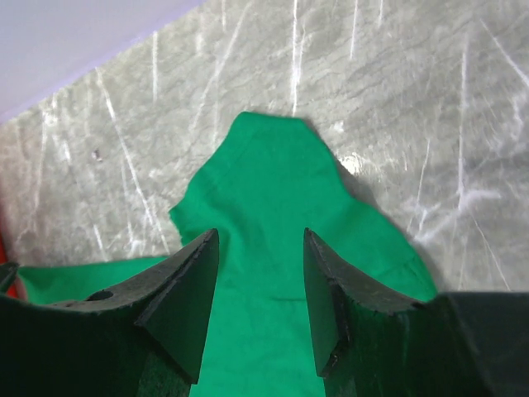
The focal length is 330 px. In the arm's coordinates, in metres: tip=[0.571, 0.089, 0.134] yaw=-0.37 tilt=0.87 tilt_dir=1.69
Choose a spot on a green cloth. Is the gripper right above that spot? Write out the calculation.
Green cloth: at (269, 185)
Going straight down, the gripper lands at: (334, 204)
Error right in the picture ≈ -0.056 m
Error up in the picture ≈ 0.012 m
Picture right, in the arm's axes = (cos(yaw), sin(yaw)) = (cos(-0.37), sin(-0.37)) = (0.932, -0.362)
Picture up, in the arm's axes = (-sin(yaw), cos(yaw)) = (0.362, 0.932)
Move = error right × picture right + error up × picture up = -0.056 × (0.932, -0.362) + 0.012 × (0.362, 0.932) = (-0.048, 0.031) m
Target = tip + move = (0.571, 0.089) + (-0.048, 0.031) = (0.523, 0.120) m
Length of the move = √((-0.048)² + 0.031²) = 0.057 m
Lined up (within 0.02 m)? 0.057 ≥ 0.02, so no
